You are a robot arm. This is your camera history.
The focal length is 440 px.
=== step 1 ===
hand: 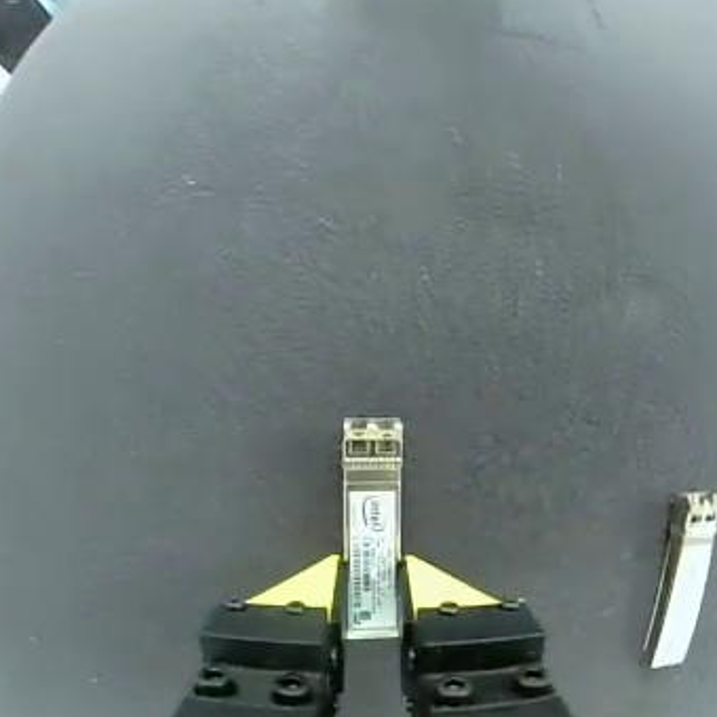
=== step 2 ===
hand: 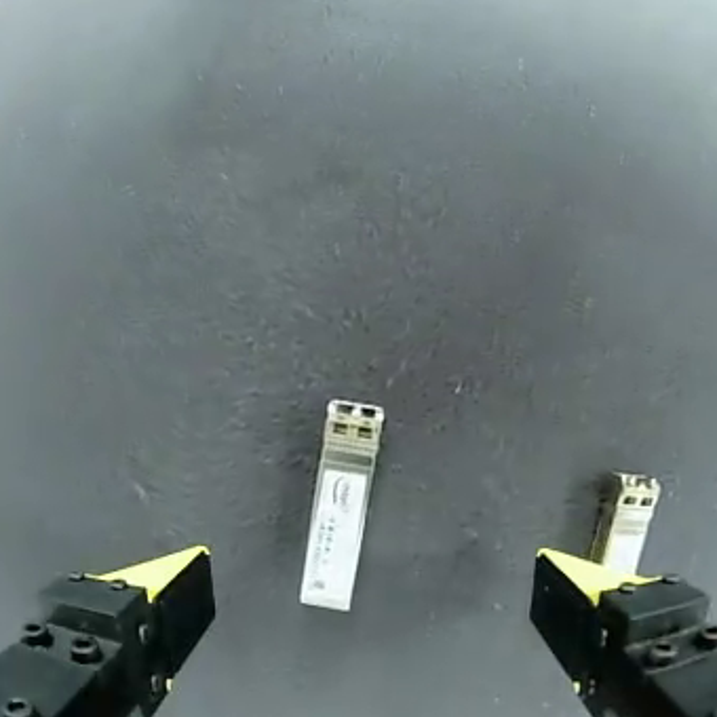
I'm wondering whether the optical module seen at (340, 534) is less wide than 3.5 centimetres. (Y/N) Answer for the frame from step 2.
Y
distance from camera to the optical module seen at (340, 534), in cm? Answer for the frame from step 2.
10.8 centimetres
